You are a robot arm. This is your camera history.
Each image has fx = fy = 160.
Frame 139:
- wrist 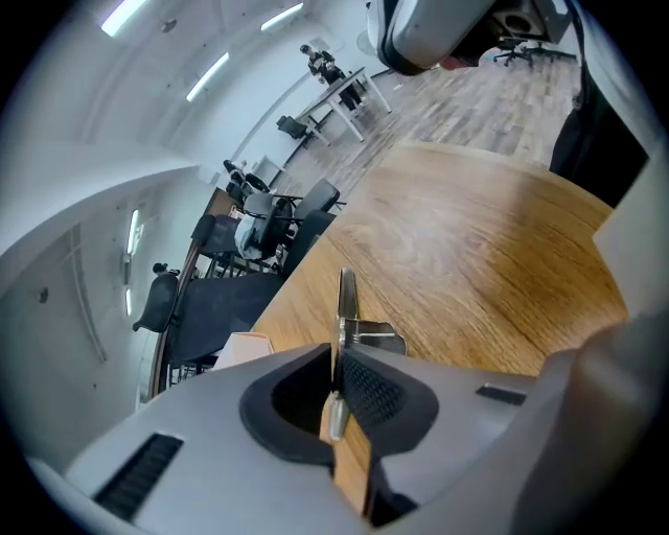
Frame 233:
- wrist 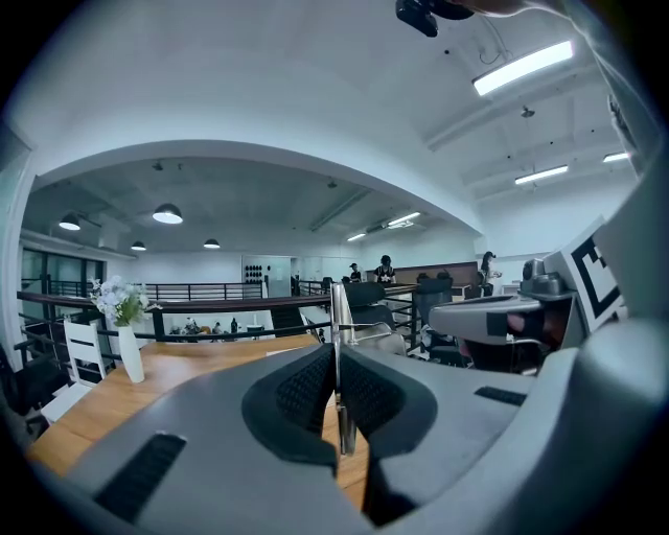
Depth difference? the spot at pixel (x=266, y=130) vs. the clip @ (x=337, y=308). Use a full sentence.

Measured from the camera, the spot at pixel (x=266, y=130) sits behind the clip @ (x=337, y=308) by 81.1 centimetres.

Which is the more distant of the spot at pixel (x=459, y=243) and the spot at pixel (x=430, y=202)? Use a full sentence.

Comparing the spot at pixel (x=459, y=243) with the spot at pixel (x=430, y=202), the object at greater depth is the spot at pixel (x=459, y=243).

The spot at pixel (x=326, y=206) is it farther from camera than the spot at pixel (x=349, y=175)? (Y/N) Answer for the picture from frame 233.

Y

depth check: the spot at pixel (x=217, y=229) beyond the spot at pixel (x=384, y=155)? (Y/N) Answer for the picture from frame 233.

Y

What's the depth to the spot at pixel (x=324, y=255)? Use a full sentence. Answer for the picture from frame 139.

The image puts the spot at pixel (x=324, y=255) at a depth of 21.3 centimetres.

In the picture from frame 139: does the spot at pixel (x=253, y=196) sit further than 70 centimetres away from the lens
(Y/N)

Y

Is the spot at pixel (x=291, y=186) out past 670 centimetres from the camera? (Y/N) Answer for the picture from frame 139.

N

